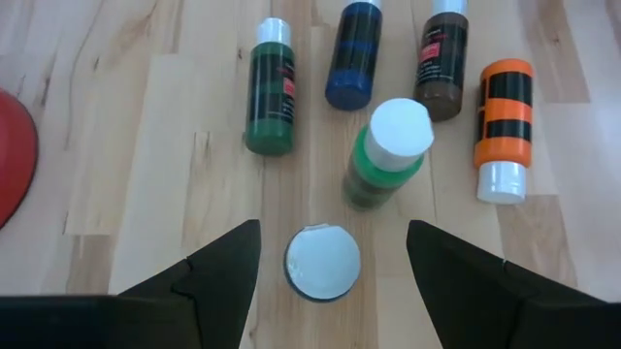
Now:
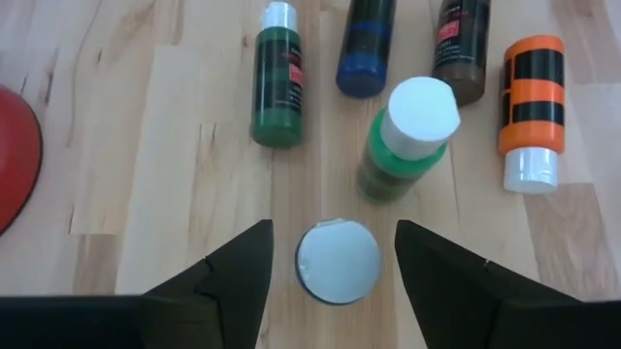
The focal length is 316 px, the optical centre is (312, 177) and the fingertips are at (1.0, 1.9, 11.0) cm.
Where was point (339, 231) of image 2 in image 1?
[325, 235]
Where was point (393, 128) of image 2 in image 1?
[374, 143]
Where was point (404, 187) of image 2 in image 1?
[385, 196]
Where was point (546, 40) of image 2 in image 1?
[517, 63]
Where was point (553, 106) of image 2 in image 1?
[522, 124]
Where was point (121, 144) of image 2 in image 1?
[118, 149]
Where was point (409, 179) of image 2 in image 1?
[390, 189]
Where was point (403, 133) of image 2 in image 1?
[383, 148]
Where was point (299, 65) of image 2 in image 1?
[292, 78]
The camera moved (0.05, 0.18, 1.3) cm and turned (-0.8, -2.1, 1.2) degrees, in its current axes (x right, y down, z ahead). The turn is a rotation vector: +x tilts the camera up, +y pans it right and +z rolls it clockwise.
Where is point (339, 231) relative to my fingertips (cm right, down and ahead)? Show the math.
In image 1: (325, 235)
Lens distortion: small
Without the rotation = (325, 235) rotated by (0.8, 2.1, -1.2) degrees = (338, 230)
Shift in x = 338 - 339 = -1 px, too small to triangulate
Estimated depth ≈ 10.4 cm
Right of the camera = (x - centre x) * depth / focal length = (339 - 312) * 10.4 / 316 = 0.9 cm
Down from the camera = (y - centre y) * depth / focal length = (231 - 177) * 10.4 / 316 = 1.8 cm
From the fingertips = (right, down, depth) - fingertips = (0.9, 1.8, 10.4) - (1.0, 1.9, 11.0) = (-0.1, -0.1, -0.6) cm
Is that point where the fingertips would close? yes
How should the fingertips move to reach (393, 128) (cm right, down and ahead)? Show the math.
In image 1: (374, 143)
Lens distortion: small
Without the rotation = (374, 143) rotated by (0.8, 2.1, -1.2) degrees = (385, 137)
Shift in y = 137 - 128 = 9 px, too small to triangulate
Estimated depth ≈ 11.9 cm
Right of the camera = (x - centre x) * depth / focal length = (393 - 312) * 11.9 / 316 = 3.1 cm
Down from the camera = (y - centre y) * depth / focal length = (128 - 177) * 11.9 / 316 = -1.8 cm
From the fingertips = (right, down, depth) - fingertips = (3.1, -1.8, 11.9) - (1.0, 1.9, 11.0) = (2.1, -3.7, 0.9) cm
Is that point where the fingertips would close? no
